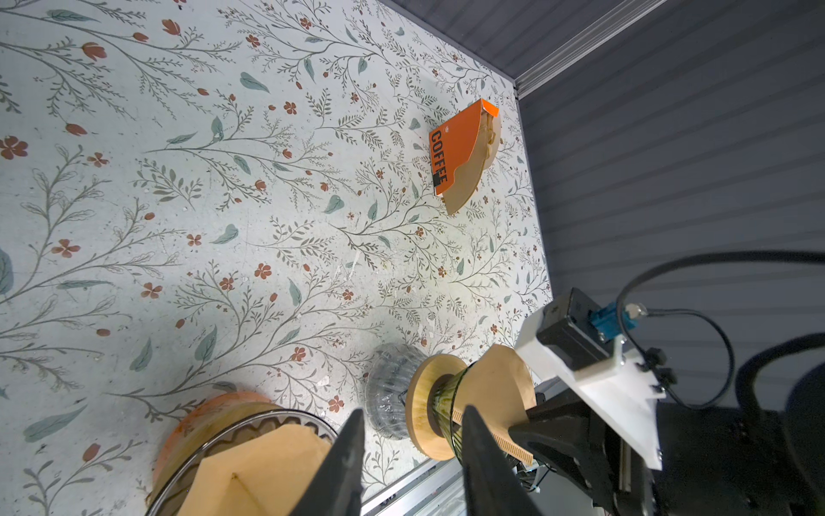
<question>Distance the end effector must still advance to draw level with the orange filter box at (x=465, y=138)? Roughly is fine. Say it as you would aloud.</question>
<answer>Forty-four centimetres.</answer>
<question>Is the orange filter box at (x=465, y=138) right of the gripper or left of it?</question>
<answer>Right.</answer>
